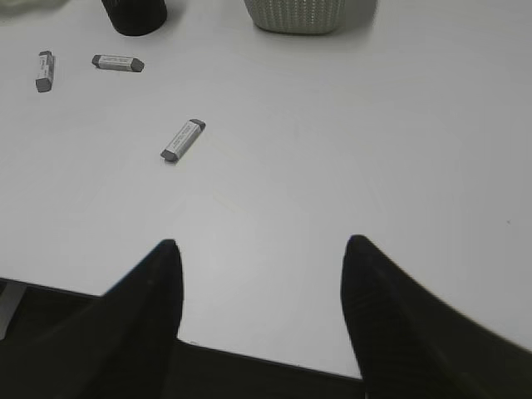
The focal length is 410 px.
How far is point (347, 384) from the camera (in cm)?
33.0
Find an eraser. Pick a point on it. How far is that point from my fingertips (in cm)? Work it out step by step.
Where the fingertips would meet: at (263, 269), depth ≈ 12.1 cm
Eraser: at (184, 139), depth ≈ 44.7 cm
Ahead = object depth - fingertip depth = 44.7 - 12.1 = 32.6 cm
Right of the fingertips ≈ -9.0 cm
Down from the fingertips ≈ -7.5 cm
Straight-line distance = √(ahead² + right² + down²) = √(32.6² + (-9.0)² + (-7.5)²) = 34.6 cm
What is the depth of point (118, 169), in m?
0.444
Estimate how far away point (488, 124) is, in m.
0.438
